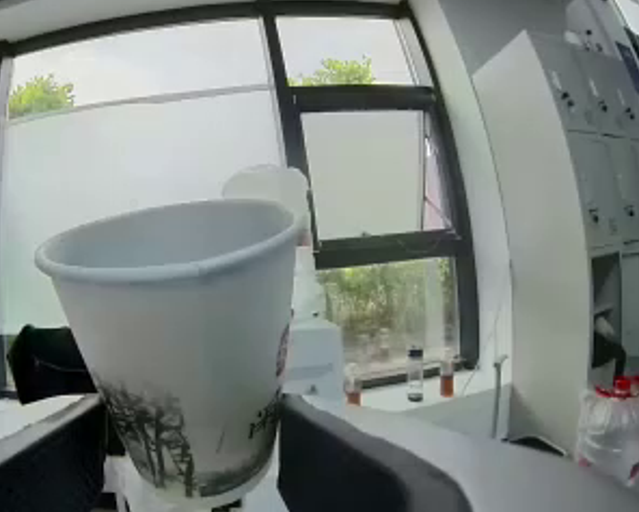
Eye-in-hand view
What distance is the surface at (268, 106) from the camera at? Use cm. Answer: About 167.3 centimeters.
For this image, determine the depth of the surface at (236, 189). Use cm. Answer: About 96.3 centimeters.
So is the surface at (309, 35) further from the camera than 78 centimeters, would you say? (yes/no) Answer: Yes.
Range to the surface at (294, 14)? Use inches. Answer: About 68.4 inches.
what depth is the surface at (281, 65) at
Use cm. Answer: About 162.6 centimeters.
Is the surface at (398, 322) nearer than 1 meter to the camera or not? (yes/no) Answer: No.
